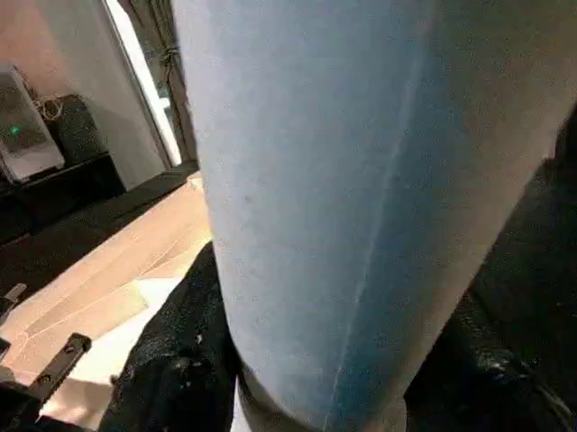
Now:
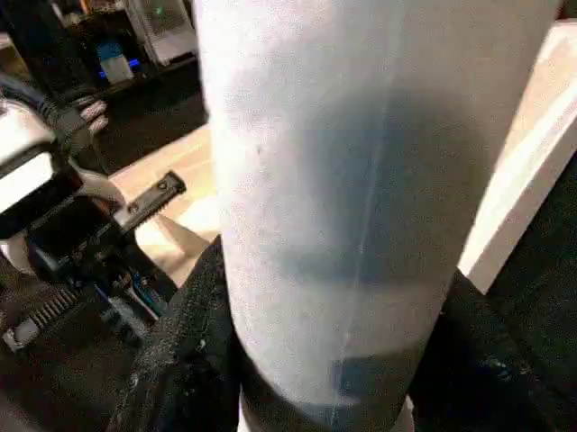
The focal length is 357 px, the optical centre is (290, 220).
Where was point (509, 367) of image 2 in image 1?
on the gripper
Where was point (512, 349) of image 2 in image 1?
on the gripper
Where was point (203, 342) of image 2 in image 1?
on the gripper
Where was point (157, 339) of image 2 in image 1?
on the gripper
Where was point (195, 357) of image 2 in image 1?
on the gripper
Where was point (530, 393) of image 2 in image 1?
on the gripper
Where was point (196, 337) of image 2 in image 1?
on the gripper
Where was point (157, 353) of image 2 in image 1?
on the gripper
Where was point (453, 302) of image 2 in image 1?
on the gripper
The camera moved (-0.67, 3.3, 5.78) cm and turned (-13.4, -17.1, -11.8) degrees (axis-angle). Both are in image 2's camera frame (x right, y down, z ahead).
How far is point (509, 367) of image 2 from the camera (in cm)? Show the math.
Same point in image 1: it moves with the camera, so can't triangulate
Depth by eye: about 6.1 cm
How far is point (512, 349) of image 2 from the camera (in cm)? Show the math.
Same point in image 1: it moves with the camera, so can't triangulate
Depth by eye: about 6.4 cm
